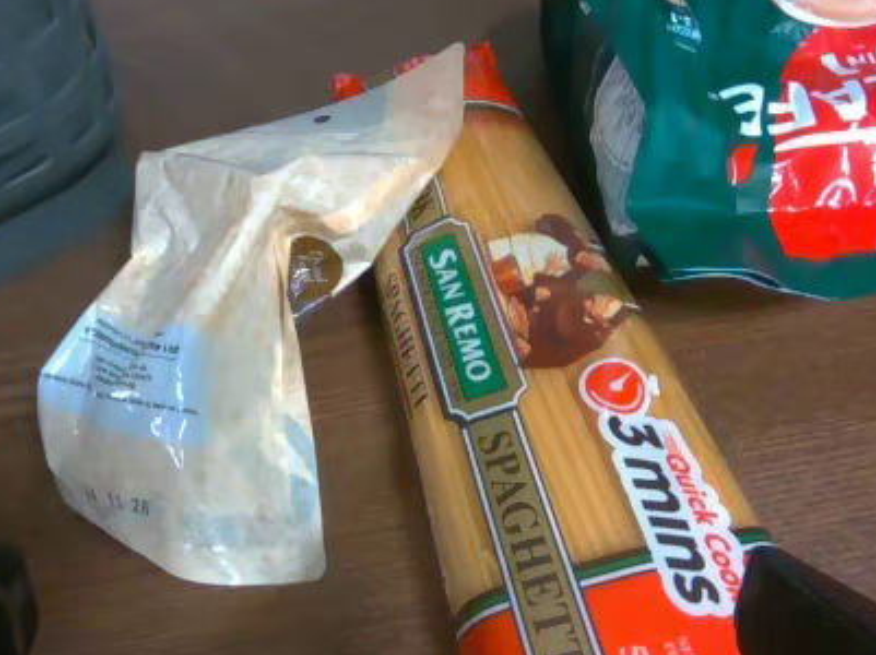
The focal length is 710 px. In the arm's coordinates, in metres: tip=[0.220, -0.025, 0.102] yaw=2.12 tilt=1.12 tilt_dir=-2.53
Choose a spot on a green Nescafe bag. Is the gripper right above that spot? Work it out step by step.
Green Nescafe bag: at (831, 108)
Going straight down, the gripper lands: below the picture
Offset right in the picture ≈ 0.140 m
Offset up in the picture ≈ 0.172 m
Picture right, in the arm's axes = (cos(yaw), sin(yaw)) = (cos(2.12), sin(2.12)) = (-0.522, 0.853)
Picture up, in the arm's axes = (-sin(yaw), cos(yaw)) = (-0.853, -0.522)
Move = offset right * picture right + offset up * picture up = 0.140 * (-0.522, 0.853) + 0.172 * (-0.853, -0.522) = (-0.220, 0.030) m
Target = tip + move = (0.220, -0.025) + (-0.220, 0.030) = (0.000, 0.005) m
Distance to move = sqrt((-0.220)^2 + 0.030^2) = 0.222 m
Lined up (within 0.02 m)? 0.222 >= 0.02, so no
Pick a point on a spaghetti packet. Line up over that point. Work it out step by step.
Spaghetti packet: at (571, 433)
Going straight down, the gripper lands: below the picture
Offset right in the picture ≈ 0.040 m
Offset up in the picture ≈ 0.068 m
Picture right, in the arm's axes = (cos(yaw), sin(yaw)) = (cos(2.12), sin(2.12)) = (-0.522, 0.853)
Picture up, in the arm's axes = (-sin(yaw), cos(yaw)) = (-0.853, -0.522)
Move = offset right * picture right + offset up * picture up = 0.040 * (-0.522, 0.853) + 0.068 * (-0.853, -0.522) = (-0.079, -0.001) m
Target = tip + move = (0.220, -0.025) + (-0.079, -0.001) = (0.141, -0.026) m
Distance to move = sqrt((-0.079)^2 + (-0.001)^2) = 0.079 m
Lined up before moving (within 0.02 m)? 0.079 >= 0.02, so no
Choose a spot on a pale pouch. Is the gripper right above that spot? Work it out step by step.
Pale pouch: at (230, 367)
Going straight down, the gripper lands: below the picture
Offset right in the picture ≈ -0.057 m
Offset up in the picture ≈ 0.090 m
Picture right, in the arm's axes = (cos(yaw), sin(yaw)) = (cos(2.12), sin(2.12)) = (-0.522, 0.853)
Picture up, in the arm's axes = (-sin(yaw), cos(yaw)) = (-0.853, -0.522)
Move = offset right * picture right + offset up * picture up = -0.057 * (-0.522, 0.853) + 0.090 * (-0.853, -0.522) = (-0.047, -0.096) m
Target = tip + move = (0.220, -0.025) + (-0.047, -0.096) = (0.173, -0.121) m
Distance to move = sqrt((-0.047)^2 + (-0.096)^2) = 0.107 m
Lined up (within 0.02 m)? 0.107 >= 0.02, so no
